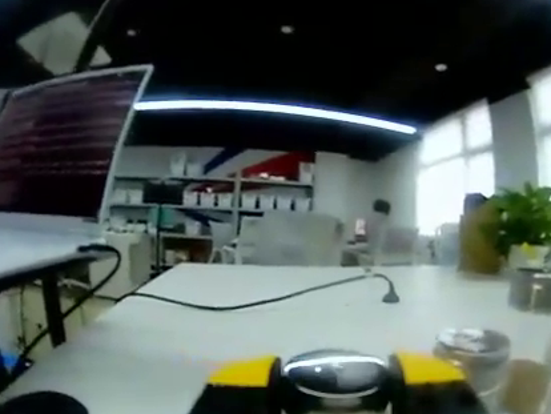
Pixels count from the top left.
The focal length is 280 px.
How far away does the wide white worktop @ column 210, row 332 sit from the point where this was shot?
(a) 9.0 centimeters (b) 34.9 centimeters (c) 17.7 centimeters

(b) 34.9 centimeters

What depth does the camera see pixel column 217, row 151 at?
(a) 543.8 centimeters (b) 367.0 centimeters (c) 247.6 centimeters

(a) 543.8 centimeters

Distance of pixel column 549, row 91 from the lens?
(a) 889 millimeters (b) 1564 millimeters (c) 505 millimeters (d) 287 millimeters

(b) 1564 millimeters

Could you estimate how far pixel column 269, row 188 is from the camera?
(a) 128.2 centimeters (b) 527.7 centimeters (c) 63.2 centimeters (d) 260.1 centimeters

(b) 527.7 centimeters

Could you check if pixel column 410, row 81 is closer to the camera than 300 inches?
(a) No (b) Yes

(b) Yes

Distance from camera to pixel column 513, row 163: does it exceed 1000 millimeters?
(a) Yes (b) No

(a) Yes

